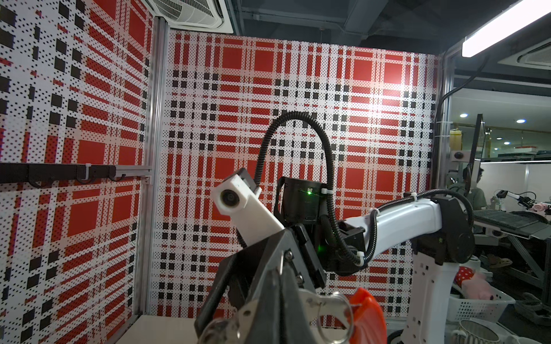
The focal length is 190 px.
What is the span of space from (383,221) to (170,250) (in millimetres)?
709

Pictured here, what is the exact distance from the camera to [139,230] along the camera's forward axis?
0.664 m

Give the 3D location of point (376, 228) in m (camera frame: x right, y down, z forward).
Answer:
(0.153, 0.086, 0.307)

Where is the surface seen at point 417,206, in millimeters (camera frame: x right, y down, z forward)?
(245, 60, 343)

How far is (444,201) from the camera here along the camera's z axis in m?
0.348

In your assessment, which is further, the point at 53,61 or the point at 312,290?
the point at 53,61

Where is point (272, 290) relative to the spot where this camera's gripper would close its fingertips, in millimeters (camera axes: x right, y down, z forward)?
(-2, -7, -18)

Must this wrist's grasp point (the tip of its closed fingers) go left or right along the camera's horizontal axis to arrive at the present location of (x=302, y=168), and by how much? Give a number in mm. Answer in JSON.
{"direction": "right", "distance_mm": 83}

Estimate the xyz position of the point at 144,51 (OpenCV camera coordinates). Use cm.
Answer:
(-43.6, -35.7, 62.2)

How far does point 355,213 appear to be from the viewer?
71.4cm

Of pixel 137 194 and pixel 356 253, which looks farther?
pixel 137 194

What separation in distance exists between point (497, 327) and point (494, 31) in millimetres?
828

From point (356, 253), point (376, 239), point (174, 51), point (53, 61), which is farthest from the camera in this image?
point (174, 51)

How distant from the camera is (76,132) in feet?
1.419

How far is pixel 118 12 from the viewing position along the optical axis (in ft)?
1.684

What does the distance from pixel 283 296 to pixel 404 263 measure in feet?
2.770

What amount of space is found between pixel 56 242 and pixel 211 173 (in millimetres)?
391

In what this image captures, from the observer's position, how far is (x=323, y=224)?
274 millimetres

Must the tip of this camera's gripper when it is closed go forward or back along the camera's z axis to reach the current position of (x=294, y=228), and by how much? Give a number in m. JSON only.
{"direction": "forward", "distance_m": 0.120}

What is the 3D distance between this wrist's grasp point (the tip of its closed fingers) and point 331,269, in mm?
209

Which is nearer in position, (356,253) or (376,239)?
(356,253)

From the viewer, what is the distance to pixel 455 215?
1.138 ft

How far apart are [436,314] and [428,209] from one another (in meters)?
0.191

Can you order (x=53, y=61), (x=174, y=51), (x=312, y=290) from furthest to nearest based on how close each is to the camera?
(x=174, y=51) → (x=53, y=61) → (x=312, y=290)

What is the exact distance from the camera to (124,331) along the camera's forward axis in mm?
585

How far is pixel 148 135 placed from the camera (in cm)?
66.1

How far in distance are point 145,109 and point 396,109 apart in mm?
882
